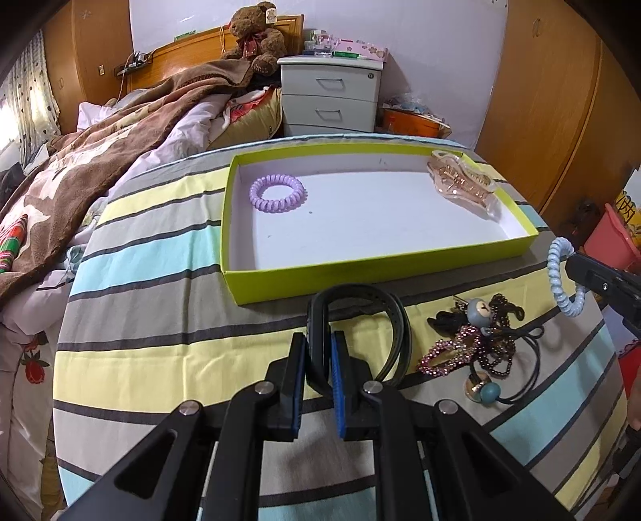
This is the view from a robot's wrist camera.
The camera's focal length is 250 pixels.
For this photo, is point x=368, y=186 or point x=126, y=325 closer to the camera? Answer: Point x=126, y=325.
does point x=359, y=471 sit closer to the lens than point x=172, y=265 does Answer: Yep.
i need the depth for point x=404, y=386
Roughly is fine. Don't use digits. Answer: Thirteen centimetres.
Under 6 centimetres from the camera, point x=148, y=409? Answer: Nope.
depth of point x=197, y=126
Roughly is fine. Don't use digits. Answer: Fifty centimetres.
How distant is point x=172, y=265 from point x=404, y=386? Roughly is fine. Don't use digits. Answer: Nineteen centimetres.
